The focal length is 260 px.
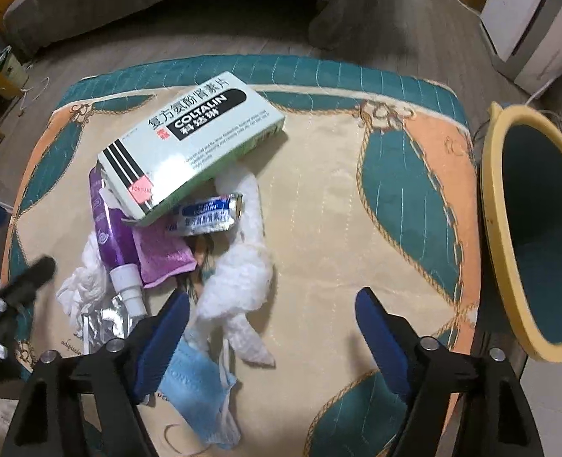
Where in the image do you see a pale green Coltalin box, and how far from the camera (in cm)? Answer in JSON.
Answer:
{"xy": [192, 138], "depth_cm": 15.9}

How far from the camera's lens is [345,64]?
0.646 feet

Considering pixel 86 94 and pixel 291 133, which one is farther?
pixel 86 94

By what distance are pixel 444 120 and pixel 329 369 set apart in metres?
0.22

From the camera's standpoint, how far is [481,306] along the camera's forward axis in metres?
0.15

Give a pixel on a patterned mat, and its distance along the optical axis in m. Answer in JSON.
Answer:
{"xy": [318, 205], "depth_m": 0.177}

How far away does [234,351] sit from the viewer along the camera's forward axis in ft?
0.51

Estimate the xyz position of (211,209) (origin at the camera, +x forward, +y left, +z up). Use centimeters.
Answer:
(16.3, 4.5, 1.3)

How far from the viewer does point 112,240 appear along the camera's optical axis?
156 mm

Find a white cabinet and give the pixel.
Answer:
[536,24]

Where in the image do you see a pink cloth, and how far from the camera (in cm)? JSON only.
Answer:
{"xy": [163, 255], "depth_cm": 16.4}

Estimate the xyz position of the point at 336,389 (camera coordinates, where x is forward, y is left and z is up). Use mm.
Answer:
(140, -37, -104)

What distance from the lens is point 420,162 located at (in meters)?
0.17

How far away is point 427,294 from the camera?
0.490ft

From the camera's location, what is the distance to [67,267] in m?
0.18

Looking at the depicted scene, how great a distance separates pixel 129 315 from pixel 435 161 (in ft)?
0.85

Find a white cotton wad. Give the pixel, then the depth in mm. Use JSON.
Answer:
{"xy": [242, 284], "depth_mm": 141}

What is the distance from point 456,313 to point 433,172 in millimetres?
107

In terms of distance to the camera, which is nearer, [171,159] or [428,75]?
[171,159]

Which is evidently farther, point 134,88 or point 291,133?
point 134,88

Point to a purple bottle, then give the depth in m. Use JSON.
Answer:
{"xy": [112, 230], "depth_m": 0.157}

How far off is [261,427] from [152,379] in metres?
0.12

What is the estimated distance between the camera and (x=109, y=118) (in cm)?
21.3
